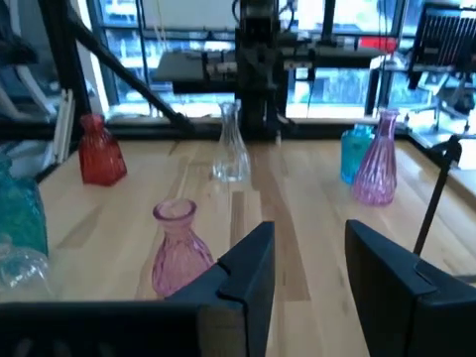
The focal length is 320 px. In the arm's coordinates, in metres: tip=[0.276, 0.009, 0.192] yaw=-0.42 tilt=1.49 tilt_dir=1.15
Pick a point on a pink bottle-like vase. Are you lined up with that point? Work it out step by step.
Pink bottle-like vase: at (182, 261)
Where the gripper would land if lowered vertically: below the image
Error right in the image ≈ -0.096 m
Error up in the image ≈ 0.144 m
Image right, in the arm's axes = (cos(yaw), sin(yaw)) = (cos(-0.42), sin(-0.42)) = (0.913, -0.408)
Image up, in the arm's axes = (-sin(yaw), cos(yaw)) = (0.408, 0.913)
Move = error right · image right + error up · image up = -0.096 · (0.913, -0.408) + 0.144 · (0.408, 0.913) = (-0.029, 0.171) m
Goal = tip + move = (0.276, 0.009) + (-0.029, 0.171) = (0.247, 0.180) m
Length of the move = √((-0.029)² + 0.171²) = 0.173 m
Lined up (within 0.02 m)? 0.173 ≥ 0.02, so no
